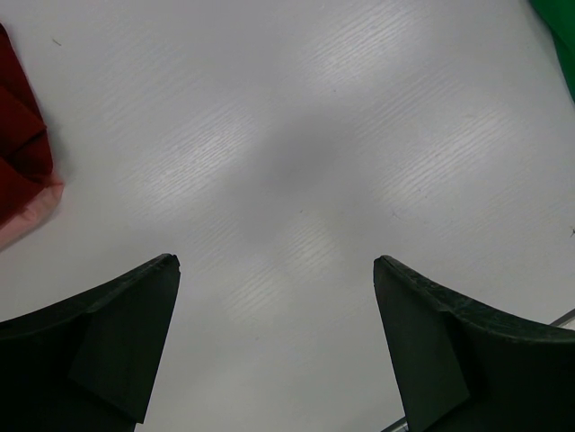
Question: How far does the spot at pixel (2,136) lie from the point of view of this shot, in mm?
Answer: Approximately 242 mm.

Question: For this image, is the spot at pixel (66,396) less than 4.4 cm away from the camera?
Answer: No.

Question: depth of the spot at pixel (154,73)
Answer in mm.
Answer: Somewhere near 270 mm.

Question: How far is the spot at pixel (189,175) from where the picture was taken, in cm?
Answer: The camera is 28.8 cm from the spot at pixel (189,175).

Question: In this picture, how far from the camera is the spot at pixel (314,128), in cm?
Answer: Around 28.8 cm.

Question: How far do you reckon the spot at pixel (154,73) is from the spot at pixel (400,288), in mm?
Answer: It's about 250 mm.

